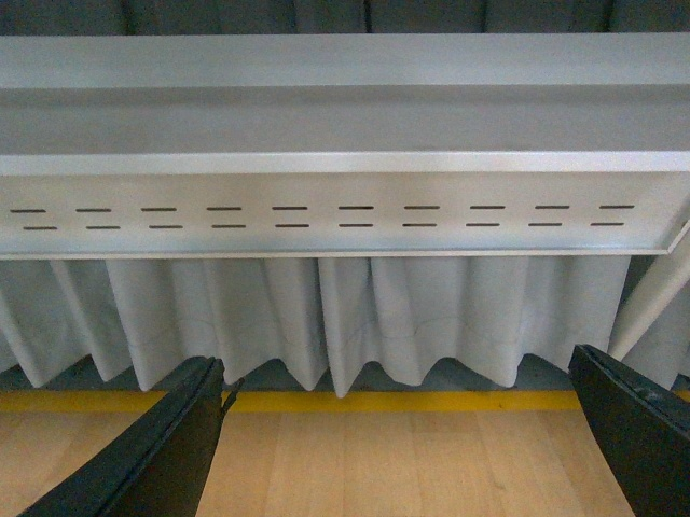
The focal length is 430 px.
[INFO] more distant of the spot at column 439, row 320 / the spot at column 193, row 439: the spot at column 439, row 320
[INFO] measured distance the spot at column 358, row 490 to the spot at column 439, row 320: 31.0 cm
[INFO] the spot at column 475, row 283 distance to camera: 71.1 cm
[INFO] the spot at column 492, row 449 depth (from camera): 73.1 cm
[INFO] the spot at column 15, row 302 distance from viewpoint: 72.2 cm
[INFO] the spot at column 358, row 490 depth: 67.8 cm
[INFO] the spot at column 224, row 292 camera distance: 71.7 cm
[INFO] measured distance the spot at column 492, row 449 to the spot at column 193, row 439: 76.1 cm
